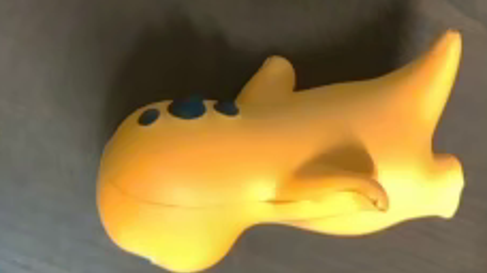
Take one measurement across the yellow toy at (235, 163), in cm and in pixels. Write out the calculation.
Actual span ≈ 13.0 cm
Edge pixels: (99, 193), (437, 120)
Span in the image = sqrt((437 - 99)^2 + (193 - 120)^2) = 346 px
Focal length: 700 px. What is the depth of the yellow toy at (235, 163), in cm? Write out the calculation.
Depth = focal length * actual span / span in the image = 700 * 13.0 / 346 = 26.3 cm
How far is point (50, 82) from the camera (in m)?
0.305
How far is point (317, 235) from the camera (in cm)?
31.3
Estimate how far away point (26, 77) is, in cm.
30.4
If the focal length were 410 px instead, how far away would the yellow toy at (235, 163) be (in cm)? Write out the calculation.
Depth = focal length * actual span / span in the image = 410 * 13.0 / 346 = 15.4 cm
